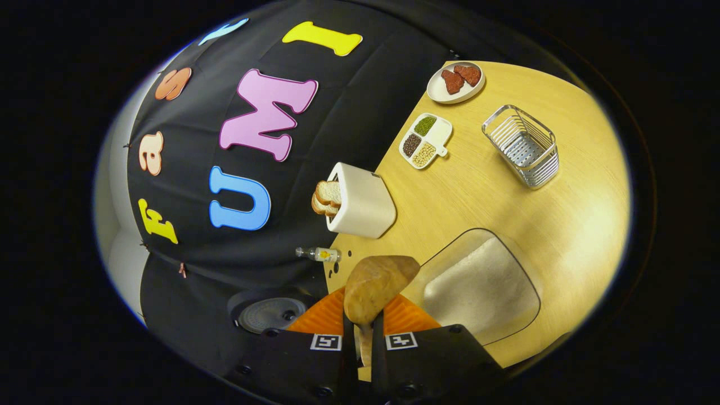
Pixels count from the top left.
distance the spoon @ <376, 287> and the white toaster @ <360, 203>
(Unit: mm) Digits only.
314
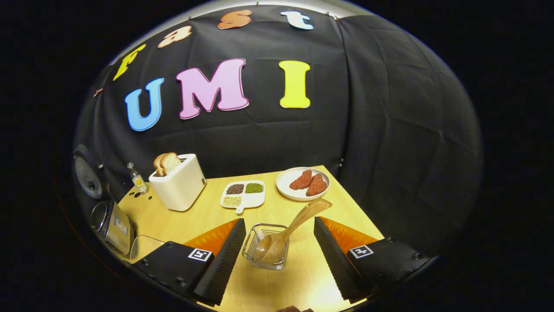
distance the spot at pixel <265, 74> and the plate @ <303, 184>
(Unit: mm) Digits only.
591
